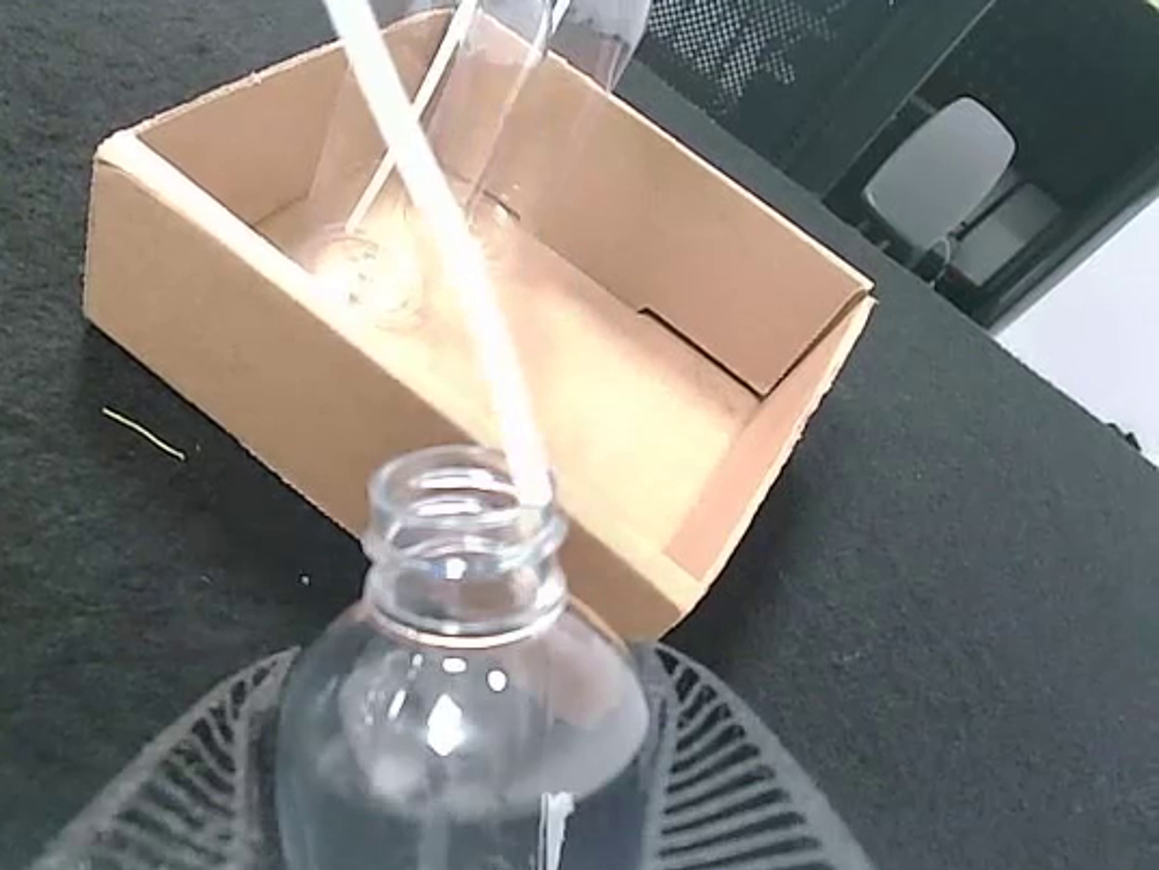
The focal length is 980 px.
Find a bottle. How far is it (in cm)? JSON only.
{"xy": [465, 724], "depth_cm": 10.0}
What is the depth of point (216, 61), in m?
0.302
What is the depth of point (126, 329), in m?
0.221
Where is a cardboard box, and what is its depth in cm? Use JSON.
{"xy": [687, 324], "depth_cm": 30.7}
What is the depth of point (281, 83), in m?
0.237
